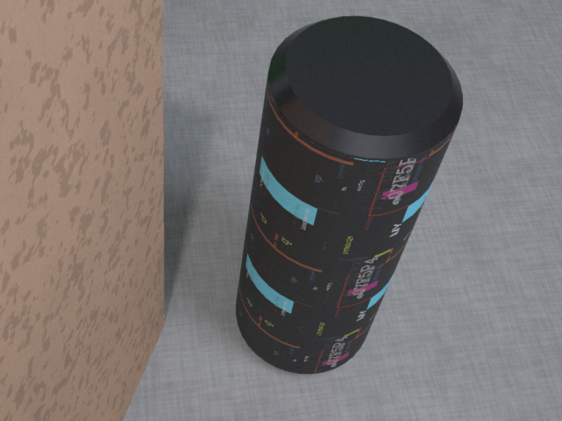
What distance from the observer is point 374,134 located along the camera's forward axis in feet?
0.657

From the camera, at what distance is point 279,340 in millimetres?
285

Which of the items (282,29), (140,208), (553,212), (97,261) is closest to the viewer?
(97,261)

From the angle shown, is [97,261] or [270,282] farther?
[270,282]

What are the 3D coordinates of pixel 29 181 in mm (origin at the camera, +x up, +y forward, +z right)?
(5, 141, -44)

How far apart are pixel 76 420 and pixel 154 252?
0.058m

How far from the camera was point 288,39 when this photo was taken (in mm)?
221

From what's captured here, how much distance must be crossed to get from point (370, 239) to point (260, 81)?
0.603 feet

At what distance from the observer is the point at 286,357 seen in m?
0.293

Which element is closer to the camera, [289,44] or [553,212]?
[289,44]

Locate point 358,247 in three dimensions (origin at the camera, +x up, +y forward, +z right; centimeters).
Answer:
(-1.1, 23.3, 2.2)

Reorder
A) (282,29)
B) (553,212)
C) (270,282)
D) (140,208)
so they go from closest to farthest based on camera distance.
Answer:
(140,208)
(270,282)
(553,212)
(282,29)

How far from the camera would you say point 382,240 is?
0.234m

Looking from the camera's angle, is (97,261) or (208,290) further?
(208,290)

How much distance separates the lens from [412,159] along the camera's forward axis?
20.4 centimetres

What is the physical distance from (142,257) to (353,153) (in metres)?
0.078

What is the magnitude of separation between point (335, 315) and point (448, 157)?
0.143 metres

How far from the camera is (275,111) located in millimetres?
210

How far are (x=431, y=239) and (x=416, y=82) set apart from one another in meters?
0.148

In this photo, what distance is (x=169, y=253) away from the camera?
1.086ft

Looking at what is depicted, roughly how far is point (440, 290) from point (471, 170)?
0.230ft

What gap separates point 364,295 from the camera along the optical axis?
26.0 cm

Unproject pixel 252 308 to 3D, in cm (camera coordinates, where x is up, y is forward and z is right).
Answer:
(-3.5, 28.5, -1.0)
